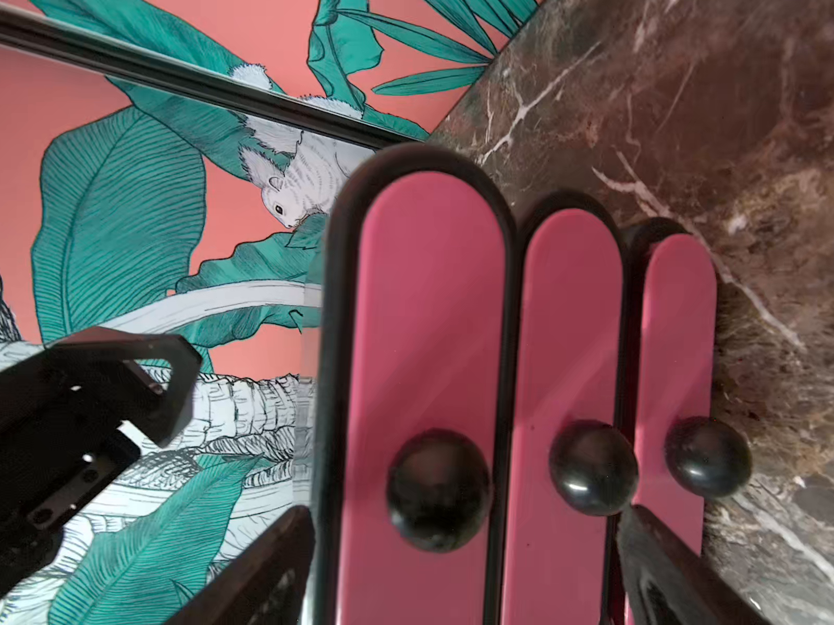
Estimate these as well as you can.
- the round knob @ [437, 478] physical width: 3.0 centimetres.
